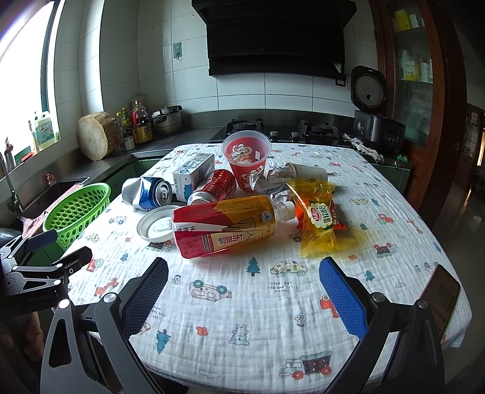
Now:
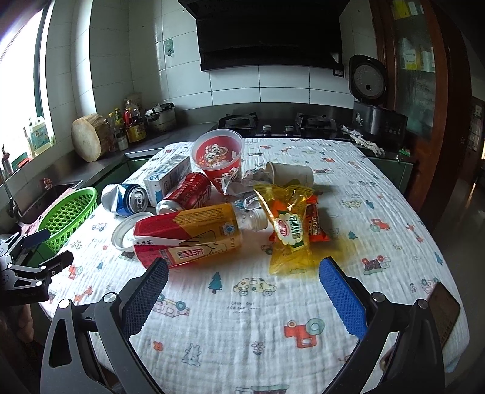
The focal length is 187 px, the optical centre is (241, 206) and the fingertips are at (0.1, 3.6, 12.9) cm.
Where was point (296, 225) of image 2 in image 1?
[325, 212]
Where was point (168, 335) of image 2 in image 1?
[212, 318]
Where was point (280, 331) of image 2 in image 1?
[317, 304]
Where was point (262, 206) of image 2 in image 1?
[292, 198]
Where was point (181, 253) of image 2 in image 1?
[222, 239]
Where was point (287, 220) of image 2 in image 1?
[317, 208]
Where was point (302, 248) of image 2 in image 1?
[326, 234]
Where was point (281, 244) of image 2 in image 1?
[311, 229]
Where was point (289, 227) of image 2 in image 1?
[320, 213]
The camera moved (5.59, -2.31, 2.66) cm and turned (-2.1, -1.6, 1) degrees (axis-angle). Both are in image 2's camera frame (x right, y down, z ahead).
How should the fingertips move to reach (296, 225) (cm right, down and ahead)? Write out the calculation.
Match in image 1: (325, 212)
Lens distortion: too large to triangulate
Depth by eye: about 19.6 cm
Right of the camera = (x - centre x) * depth / focal length = (296 - 241) * 19.6 / 187 = 5.8 cm
Down from the camera = (y - centre y) * depth / focal length = (225 - 206) * 19.6 / 187 = 2.0 cm
Offset = (right, down, depth) - fingertips = (5.8, 2.0, 19.6) - (0.1, 3.6, 12.9) = (5.7, -1.6, 6.7) cm
Between the fingers? no
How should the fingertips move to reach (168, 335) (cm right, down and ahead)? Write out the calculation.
Match in image 1: (212, 318)
Lens distortion: too large to triangulate
Depth by eye: about 16.0 cm
Right of the camera: about -8.2 cm
Down from the camera: about 14.4 cm
Offset = (right, down, depth) - fingertips = (-8.2, 14.4, 16.0) - (0.1, 3.6, 12.9) = (-8.3, 10.8, 3.1) cm
Between the fingers? no
